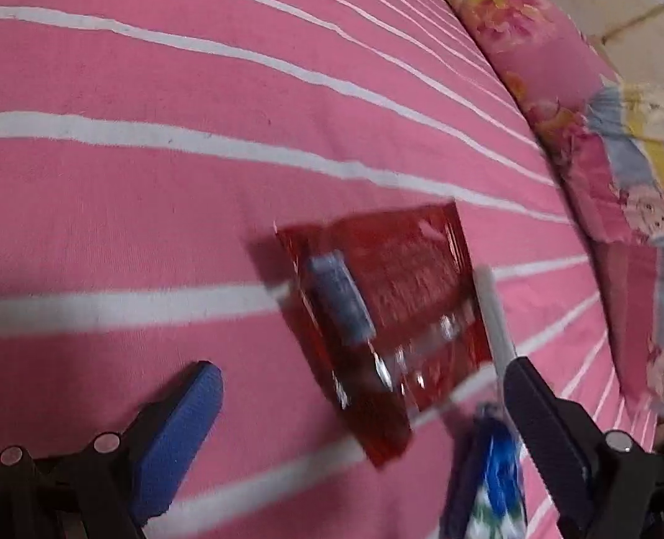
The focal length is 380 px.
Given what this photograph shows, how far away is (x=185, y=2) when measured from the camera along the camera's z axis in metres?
0.17

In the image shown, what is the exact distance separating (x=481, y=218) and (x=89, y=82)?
285mm

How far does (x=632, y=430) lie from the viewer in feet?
1.55

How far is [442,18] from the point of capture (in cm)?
53.3

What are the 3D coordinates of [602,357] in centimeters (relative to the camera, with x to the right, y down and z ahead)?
(39.0, 13.3, 44.5)

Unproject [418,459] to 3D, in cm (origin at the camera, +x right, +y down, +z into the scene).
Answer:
(3.9, 9.1, 16.2)

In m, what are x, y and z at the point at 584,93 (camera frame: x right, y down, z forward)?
(0.438, -0.310, 0.512)

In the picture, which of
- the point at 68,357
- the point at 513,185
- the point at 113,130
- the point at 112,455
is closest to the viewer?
the point at 112,455

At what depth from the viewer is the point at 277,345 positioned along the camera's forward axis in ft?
0.46

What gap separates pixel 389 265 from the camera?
0.15 meters

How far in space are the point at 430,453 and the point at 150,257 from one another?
15.2 centimetres

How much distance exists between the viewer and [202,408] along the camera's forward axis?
0.324 feet

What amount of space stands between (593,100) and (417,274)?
551 millimetres

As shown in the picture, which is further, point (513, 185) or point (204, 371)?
point (513, 185)

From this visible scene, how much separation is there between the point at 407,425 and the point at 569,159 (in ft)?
1.94

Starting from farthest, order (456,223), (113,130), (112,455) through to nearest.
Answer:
1. (456,223)
2. (113,130)
3. (112,455)

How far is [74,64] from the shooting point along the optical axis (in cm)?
11.5

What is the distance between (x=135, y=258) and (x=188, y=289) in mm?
21

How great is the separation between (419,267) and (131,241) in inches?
4.62

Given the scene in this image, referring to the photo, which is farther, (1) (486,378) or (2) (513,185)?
(2) (513,185)

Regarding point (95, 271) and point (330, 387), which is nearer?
point (95, 271)

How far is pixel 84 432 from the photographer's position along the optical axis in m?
0.09

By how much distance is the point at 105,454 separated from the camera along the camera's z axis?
0.218 ft
